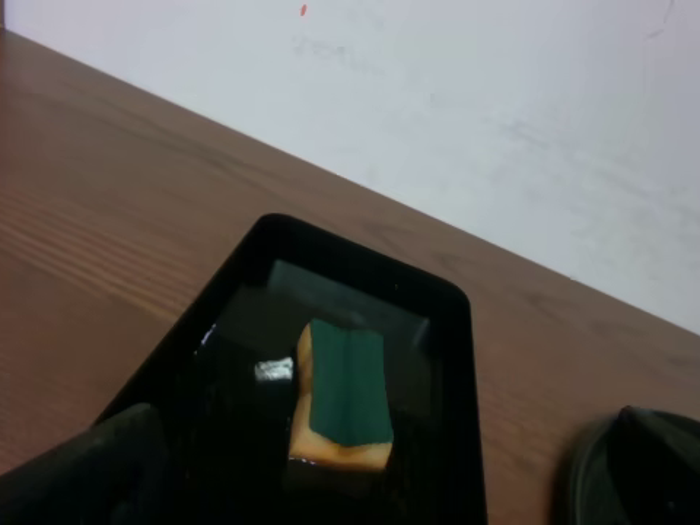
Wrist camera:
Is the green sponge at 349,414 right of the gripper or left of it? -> Going by the photo, left.
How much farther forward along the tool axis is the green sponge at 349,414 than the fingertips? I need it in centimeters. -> About 13.6 cm.
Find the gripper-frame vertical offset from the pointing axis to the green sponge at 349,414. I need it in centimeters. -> You'd move 12.6 cm down.
